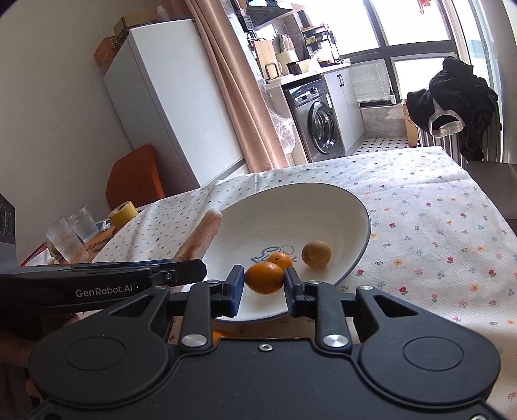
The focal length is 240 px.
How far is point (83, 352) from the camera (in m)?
0.041
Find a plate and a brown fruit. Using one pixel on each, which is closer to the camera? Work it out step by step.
Plate: at (323, 200), depth ≈ 27.5 cm
Brown fruit: at (316, 254), depth ≈ 21.2 cm
Depths: 21.2 < 27.5
Closer to the camera: brown fruit
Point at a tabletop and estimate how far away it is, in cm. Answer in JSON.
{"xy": [436, 226], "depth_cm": 20.5}
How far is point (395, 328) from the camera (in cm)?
5.6
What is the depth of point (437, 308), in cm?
13.9
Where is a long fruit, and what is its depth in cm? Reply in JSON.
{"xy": [202, 239], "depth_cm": 19.4}
